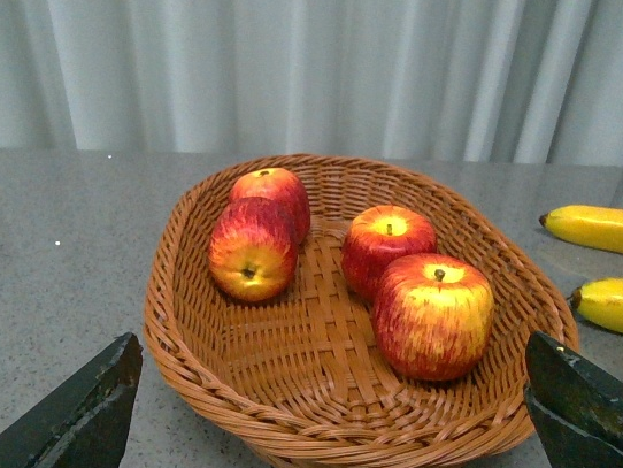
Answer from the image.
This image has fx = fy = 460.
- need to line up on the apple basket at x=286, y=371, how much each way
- Roughly 7 mm to the left and 139 mm down.
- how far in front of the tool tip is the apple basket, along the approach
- Close to 127 mm.
